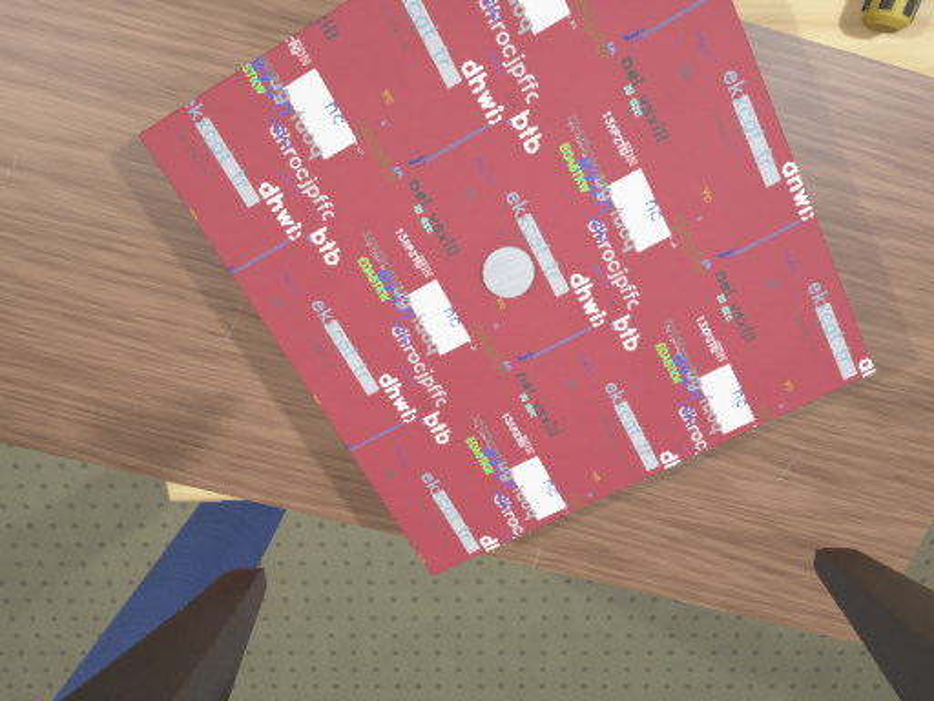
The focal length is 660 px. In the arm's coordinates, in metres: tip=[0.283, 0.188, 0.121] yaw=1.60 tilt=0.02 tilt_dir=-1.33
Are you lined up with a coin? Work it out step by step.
Coin: at (508, 272)
Spot straight below the gripper: (498, 289)
Offset right in the image ~ 0.004 m
Offset up in the image ~ 0.007 m
Image right, in the arm's axes = (cos(yaw), sin(yaw)) = (cos(1.60), sin(1.60)) = (-0.029, 1.000)
Image up, in the arm's axes = (-sin(yaw), cos(yaw)) = (-1.000, -0.029)
Move = offset right * image right + offset up * image up = 0.004 * (-0.029, 1.000) + 0.007 * (-1.000, -0.029) = (-0.007, 0.004) m
Goal = tip + move = (0.283, 0.188) + (-0.007, 0.004) = (0.276, 0.192) m
Length of the move = sqrt((-0.007)**2 + 0.004**2) = 0.008 m
Lined up (within 0.02 m)? 0.008 < 0.02, so yes
